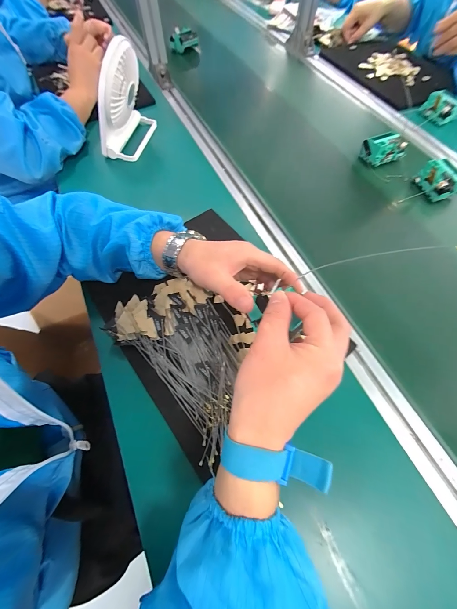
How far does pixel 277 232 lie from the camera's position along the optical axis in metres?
0.43

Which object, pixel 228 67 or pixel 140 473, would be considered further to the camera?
pixel 228 67

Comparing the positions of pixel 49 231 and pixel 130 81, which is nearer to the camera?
pixel 49 231

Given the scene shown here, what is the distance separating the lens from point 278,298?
0.22 metres

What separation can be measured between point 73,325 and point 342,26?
52.68 inches

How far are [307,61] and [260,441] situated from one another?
1005 mm

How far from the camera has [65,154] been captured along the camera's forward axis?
510mm

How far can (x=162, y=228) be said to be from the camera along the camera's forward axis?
314mm

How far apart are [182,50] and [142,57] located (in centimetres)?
12.7

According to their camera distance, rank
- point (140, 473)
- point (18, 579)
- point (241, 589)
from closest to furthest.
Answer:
1. point (241, 589)
2. point (18, 579)
3. point (140, 473)

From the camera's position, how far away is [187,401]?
0.982 feet

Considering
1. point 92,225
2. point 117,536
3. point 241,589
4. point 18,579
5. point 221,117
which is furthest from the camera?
point 221,117

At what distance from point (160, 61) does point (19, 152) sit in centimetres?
45.1

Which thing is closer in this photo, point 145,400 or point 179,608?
point 179,608

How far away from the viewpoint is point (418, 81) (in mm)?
664

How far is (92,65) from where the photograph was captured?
555 mm

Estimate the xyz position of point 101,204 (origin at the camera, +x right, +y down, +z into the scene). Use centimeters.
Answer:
(-16.8, -13.3, 33.0)

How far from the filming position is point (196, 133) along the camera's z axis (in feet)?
1.90

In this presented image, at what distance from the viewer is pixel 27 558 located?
21.5 cm

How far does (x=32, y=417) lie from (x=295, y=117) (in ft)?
2.75

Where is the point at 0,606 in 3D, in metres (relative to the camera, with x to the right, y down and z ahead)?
(-0.157, 0.208, 0.172)

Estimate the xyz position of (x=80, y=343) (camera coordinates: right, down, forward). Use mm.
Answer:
(-590, 155, 990)

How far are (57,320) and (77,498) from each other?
2.463ft
